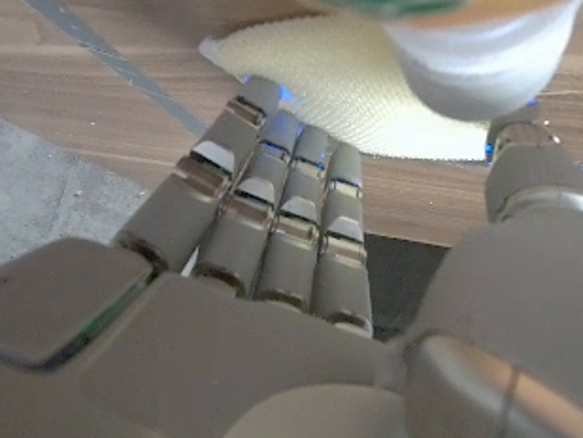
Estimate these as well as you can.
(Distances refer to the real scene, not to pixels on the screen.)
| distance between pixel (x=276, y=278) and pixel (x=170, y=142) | 24.9 cm |
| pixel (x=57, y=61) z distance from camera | 23.5 cm |
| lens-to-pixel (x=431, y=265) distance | 47.2 cm |
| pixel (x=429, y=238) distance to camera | 44.5 cm |
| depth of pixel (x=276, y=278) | 10.7 cm |
